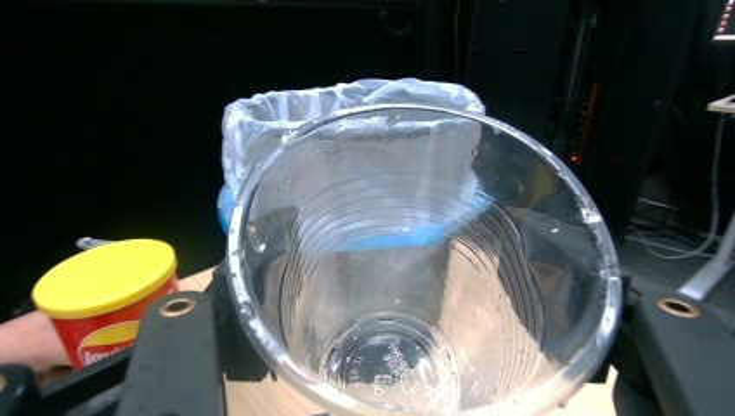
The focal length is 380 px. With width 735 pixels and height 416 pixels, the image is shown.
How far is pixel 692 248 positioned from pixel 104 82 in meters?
2.422

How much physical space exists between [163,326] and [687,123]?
90.95 inches

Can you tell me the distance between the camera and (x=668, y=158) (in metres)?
1.842

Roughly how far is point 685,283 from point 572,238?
6.330ft

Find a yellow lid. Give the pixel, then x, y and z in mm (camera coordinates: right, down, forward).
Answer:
[106, 293], at (-145, 48, 208)

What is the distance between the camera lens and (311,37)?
4.317 ft

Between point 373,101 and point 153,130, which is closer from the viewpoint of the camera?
point 373,101

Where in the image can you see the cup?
[423,267]

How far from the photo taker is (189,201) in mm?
1227

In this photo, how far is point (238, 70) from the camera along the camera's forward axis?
1.196 metres

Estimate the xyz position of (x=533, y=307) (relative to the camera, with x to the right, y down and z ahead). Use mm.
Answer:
(45, 27, 102)

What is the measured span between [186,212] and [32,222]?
381 mm

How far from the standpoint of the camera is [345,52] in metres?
1.430

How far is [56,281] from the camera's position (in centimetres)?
22.0

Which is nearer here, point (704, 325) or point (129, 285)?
point (704, 325)

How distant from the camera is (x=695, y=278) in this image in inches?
60.30

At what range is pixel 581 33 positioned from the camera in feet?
5.898

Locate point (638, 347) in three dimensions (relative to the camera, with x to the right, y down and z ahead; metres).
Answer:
(0.049, 0.025, 0.067)

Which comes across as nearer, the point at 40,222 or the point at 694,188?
the point at 40,222
